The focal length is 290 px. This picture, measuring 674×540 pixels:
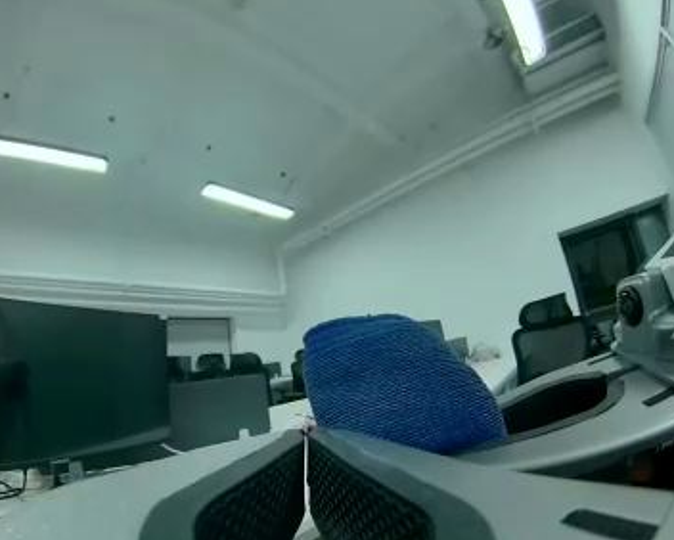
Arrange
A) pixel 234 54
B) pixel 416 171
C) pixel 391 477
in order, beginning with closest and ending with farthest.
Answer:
1. pixel 391 477
2. pixel 234 54
3. pixel 416 171

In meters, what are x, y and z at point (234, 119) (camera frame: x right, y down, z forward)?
(-1.029, -1.591, 2.719)

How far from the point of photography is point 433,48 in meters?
2.35

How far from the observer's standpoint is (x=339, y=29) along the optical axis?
6.779 feet

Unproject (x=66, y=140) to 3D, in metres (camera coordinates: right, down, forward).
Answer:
(-2.810, -1.446, 2.154)

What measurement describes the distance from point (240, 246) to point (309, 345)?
4.46 m

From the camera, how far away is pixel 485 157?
308.7cm

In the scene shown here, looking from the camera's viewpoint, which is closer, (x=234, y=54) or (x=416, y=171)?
(x=234, y=54)

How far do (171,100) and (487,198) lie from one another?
11.131 ft

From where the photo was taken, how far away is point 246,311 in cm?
428.6

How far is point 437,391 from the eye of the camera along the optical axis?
103mm

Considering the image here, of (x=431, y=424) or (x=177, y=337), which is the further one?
(x=177, y=337)

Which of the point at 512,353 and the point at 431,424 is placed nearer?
the point at 431,424

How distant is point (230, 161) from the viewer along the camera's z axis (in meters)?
3.29

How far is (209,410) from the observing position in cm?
86.0

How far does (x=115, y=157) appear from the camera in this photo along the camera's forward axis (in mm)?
2640

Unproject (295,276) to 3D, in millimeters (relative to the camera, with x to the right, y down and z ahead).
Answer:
(-650, 105, 4553)

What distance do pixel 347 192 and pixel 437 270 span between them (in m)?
1.69

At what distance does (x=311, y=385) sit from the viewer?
0.12 metres

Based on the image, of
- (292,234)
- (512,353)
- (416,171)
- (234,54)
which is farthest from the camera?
(292,234)

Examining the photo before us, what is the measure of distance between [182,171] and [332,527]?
12.777ft

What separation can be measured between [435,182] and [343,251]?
150.7 cm

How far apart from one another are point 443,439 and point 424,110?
366.8 centimetres
